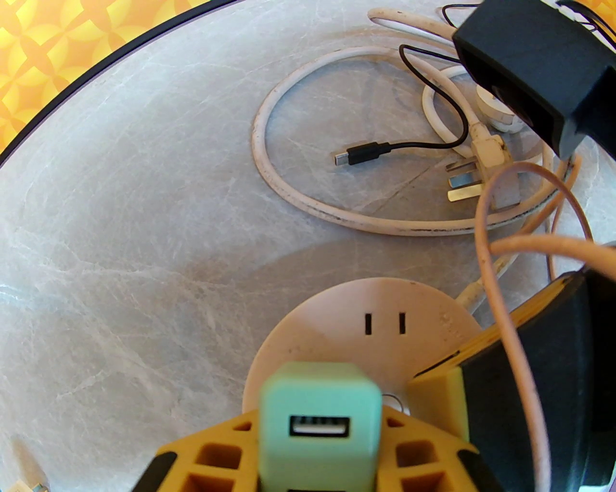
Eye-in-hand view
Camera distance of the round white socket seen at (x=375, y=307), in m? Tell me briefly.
0.112 meters or so.
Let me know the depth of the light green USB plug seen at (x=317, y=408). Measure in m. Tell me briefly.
0.059 meters.
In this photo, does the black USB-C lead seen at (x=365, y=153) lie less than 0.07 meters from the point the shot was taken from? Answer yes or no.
no
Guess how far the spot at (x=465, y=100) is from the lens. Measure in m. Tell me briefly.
Close to 0.155 meters.
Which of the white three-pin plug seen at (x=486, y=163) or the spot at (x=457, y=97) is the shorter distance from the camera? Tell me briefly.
The white three-pin plug seen at (x=486, y=163) is nearer the lens.
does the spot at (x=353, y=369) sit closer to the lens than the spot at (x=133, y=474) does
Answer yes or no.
yes
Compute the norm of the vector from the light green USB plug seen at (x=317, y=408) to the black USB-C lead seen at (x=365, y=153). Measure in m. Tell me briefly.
~0.129 meters
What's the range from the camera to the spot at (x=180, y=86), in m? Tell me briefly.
Approximately 0.190 meters.
